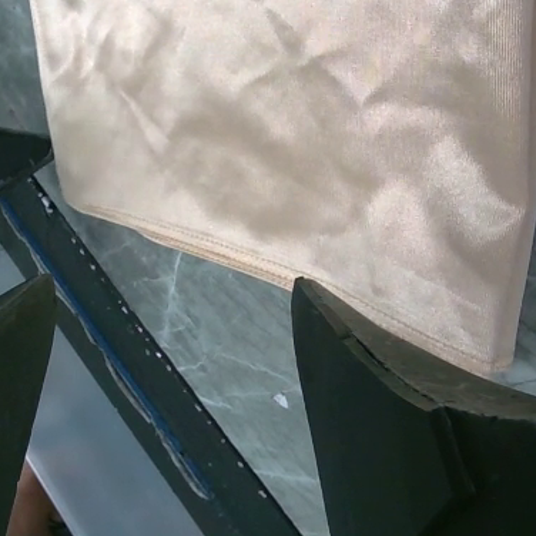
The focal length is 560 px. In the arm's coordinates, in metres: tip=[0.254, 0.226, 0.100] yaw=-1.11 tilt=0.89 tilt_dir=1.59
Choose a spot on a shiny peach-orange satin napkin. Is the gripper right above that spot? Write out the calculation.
Shiny peach-orange satin napkin: at (295, 74)
Where the gripper would land: (352, 194)
Gap right in the image ≈ -0.030 m
Gap up in the image ≈ 0.036 m
Image right, in the arm's axes = (cos(yaw), sin(yaw)) = (cos(-1.11), sin(-1.11)) = (0.445, -0.896)
Image up, in the arm's axes = (-sin(yaw), cos(yaw)) = (0.896, 0.445)
Move = gap right · image right + gap up · image up = -0.030 · (0.445, -0.896) + 0.036 · (0.896, 0.445) = (0.019, 0.043) m
Goal = tip + move = (0.254, 0.226) + (0.019, 0.043) = (0.273, 0.269) m
Length of the move = √(0.019² + 0.043²) = 0.047 m
Lined up (within 0.02 m)? 0.047 ≥ 0.02, so no
